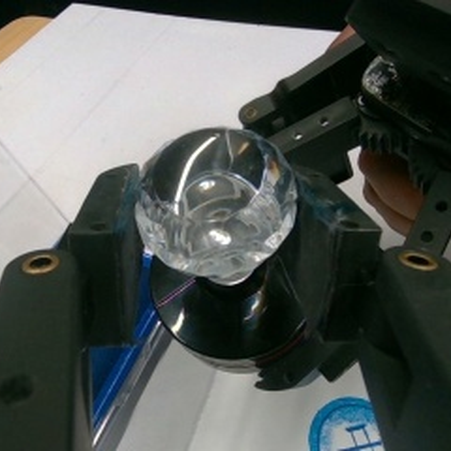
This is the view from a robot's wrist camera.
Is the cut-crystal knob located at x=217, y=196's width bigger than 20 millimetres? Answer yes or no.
Yes
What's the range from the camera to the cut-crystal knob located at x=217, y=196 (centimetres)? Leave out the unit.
9.4
